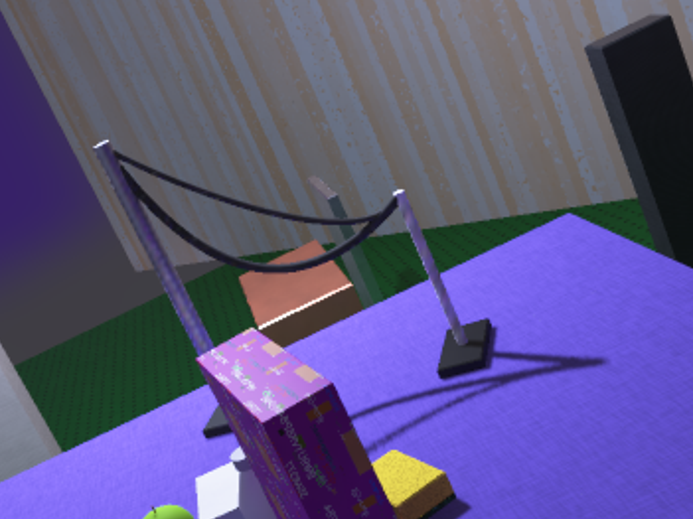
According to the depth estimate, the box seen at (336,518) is 75.8 cm from the camera.
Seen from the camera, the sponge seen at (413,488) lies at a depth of 106.3 cm.
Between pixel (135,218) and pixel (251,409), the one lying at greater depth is pixel (135,218).
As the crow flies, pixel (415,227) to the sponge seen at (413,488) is 38.4 cm.
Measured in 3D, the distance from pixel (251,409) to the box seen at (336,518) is 10.3 cm.
